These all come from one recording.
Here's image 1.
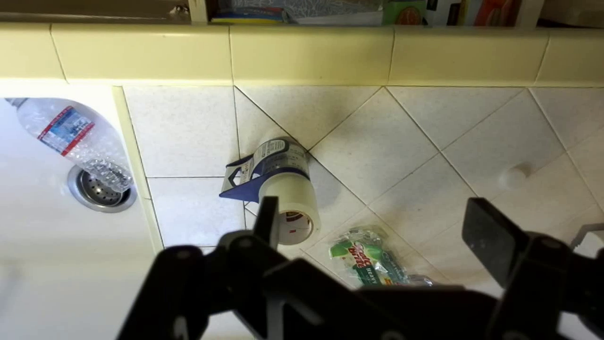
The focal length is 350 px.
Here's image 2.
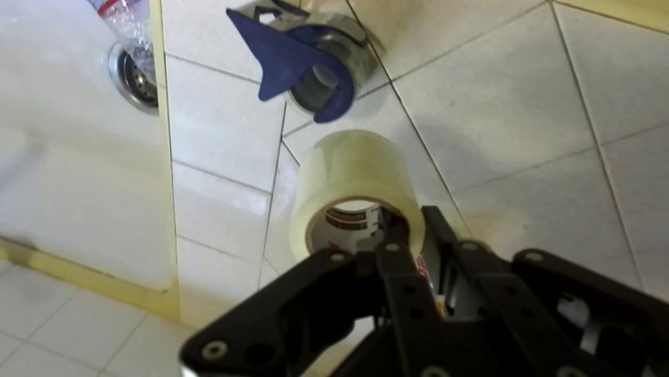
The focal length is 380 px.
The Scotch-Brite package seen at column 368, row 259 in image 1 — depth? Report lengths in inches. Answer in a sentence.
The camera is 17.5 inches from the Scotch-Brite package seen at column 368, row 259 in image 1.
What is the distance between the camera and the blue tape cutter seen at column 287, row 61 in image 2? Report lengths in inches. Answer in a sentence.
I'd estimate 9.2 inches.
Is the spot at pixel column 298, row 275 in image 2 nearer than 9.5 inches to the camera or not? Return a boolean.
True
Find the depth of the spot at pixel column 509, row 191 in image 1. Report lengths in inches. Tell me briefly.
17.0 inches from the camera.
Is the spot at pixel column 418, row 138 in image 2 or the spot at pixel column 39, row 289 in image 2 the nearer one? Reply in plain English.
Should be the spot at pixel column 418, row 138 in image 2.
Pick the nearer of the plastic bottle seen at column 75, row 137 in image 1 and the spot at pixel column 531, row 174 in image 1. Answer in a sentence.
The spot at pixel column 531, row 174 in image 1 is closer.
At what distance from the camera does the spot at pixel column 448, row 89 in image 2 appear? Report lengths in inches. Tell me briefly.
Around 10.7 inches.
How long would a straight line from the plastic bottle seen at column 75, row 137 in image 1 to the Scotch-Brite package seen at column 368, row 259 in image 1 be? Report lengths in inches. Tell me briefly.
Roughly 17.7 inches.
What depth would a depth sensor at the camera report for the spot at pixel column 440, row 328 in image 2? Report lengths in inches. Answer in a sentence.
I'd estimate 3.3 inches.
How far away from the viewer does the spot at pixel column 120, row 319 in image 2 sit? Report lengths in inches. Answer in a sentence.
That's 21.5 inches.
